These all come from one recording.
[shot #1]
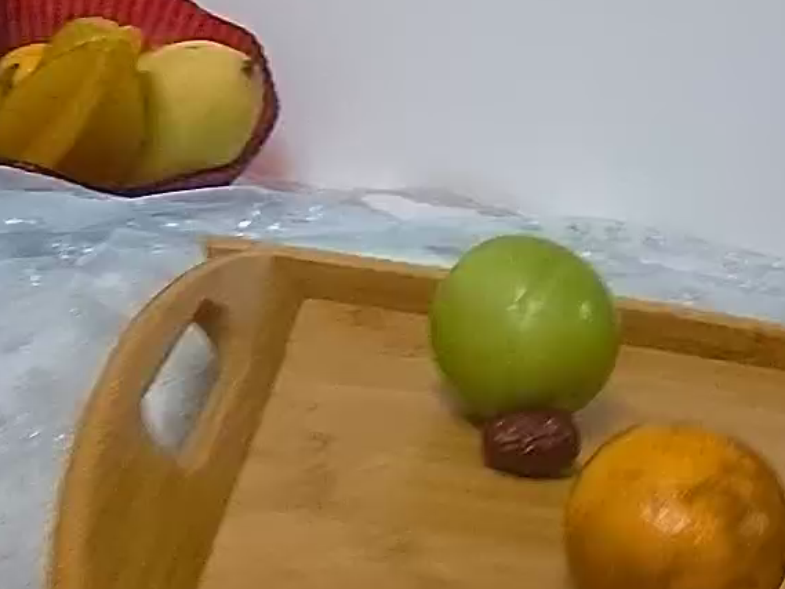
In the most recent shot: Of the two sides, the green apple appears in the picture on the right.
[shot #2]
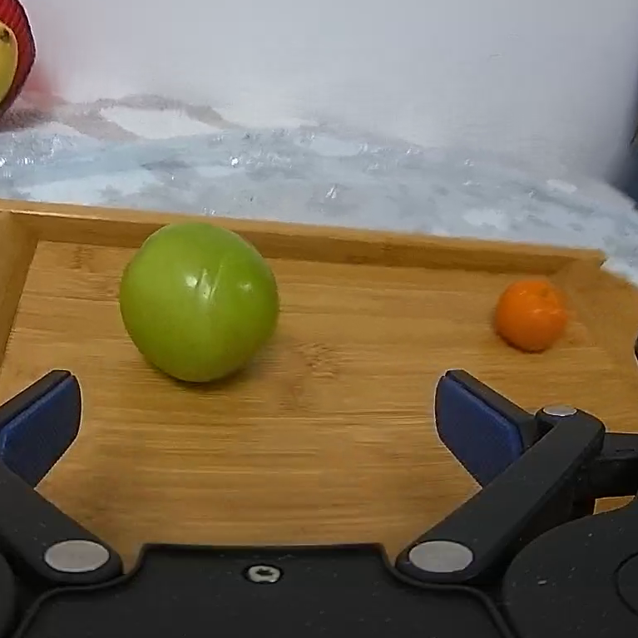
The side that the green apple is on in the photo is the left.
